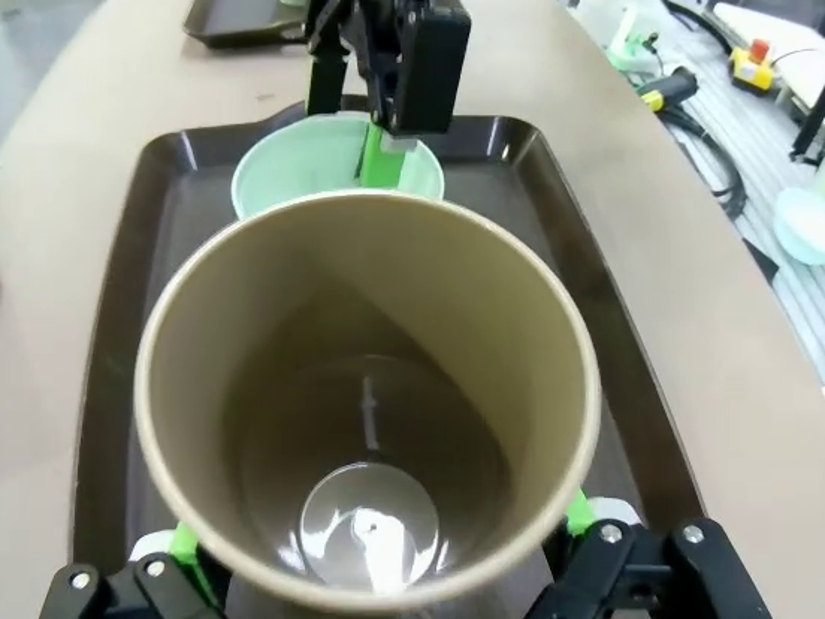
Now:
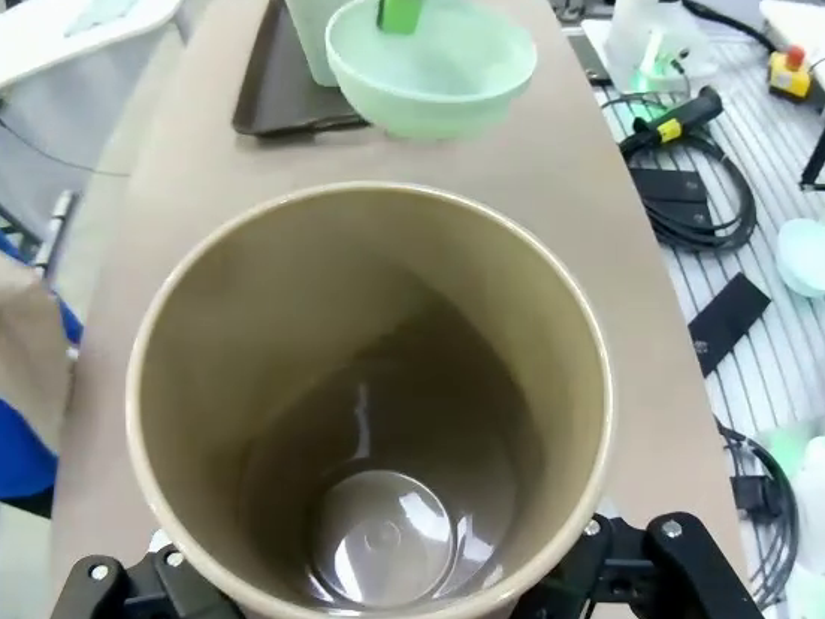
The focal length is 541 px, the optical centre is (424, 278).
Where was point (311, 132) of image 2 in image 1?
[278, 45]
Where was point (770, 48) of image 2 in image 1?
[727, 47]
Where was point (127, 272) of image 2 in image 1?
[29, 186]
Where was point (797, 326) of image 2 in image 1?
[804, 294]
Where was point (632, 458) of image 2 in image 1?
[739, 399]
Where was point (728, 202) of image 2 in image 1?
[715, 174]
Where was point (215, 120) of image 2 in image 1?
[157, 34]
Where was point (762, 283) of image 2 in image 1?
[766, 250]
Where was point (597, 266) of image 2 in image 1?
[644, 191]
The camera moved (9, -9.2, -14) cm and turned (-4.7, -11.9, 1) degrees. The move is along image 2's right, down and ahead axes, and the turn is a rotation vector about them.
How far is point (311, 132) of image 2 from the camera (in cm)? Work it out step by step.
In image 1: (278, 45)
Lens distortion: too large to triangulate
Depth ≈ 62.6 cm
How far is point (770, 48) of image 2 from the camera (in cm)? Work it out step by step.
In image 1: (727, 47)
Lens distortion: too large to triangulate
Depth ≈ 89.1 cm
